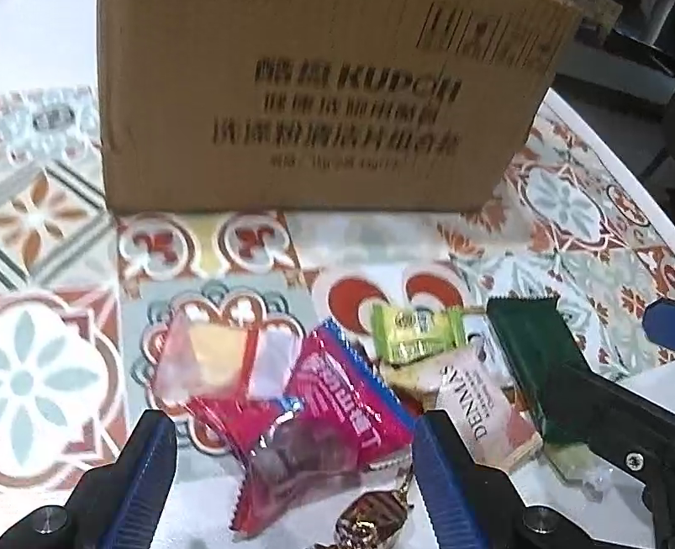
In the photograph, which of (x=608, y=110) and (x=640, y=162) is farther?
(x=608, y=110)

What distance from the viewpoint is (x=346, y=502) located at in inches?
7.45

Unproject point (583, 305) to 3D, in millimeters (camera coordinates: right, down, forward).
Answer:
(157, 19, 303)

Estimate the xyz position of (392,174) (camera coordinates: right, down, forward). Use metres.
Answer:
(0.031, -0.055, 0.282)

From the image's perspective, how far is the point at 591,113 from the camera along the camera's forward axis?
8.202 feet

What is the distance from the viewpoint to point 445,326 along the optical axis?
0.242m

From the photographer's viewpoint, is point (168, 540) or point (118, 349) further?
point (118, 349)

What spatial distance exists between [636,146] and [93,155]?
2848 millimetres

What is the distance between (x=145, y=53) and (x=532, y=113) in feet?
0.673

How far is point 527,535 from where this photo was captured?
2.86 inches

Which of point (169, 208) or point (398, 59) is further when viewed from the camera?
point (169, 208)

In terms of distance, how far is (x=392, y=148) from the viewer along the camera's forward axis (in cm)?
26.5

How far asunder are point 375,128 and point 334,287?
0.271 ft

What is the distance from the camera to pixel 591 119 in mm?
2433

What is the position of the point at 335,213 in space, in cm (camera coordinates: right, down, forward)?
(-0.1, -3.5, 29.6)

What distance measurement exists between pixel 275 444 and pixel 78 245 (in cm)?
14.7

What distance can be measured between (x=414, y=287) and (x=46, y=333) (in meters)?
0.185

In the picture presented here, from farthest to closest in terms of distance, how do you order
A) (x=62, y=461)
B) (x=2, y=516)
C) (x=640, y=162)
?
(x=640, y=162) > (x=62, y=461) > (x=2, y=516)

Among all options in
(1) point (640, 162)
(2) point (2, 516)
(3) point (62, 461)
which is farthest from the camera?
(1) point (640, 162)

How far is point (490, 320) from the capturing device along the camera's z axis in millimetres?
268

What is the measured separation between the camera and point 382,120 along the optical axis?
24.8 cm

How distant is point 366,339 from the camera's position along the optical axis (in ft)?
0.800

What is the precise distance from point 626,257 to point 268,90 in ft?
0.973
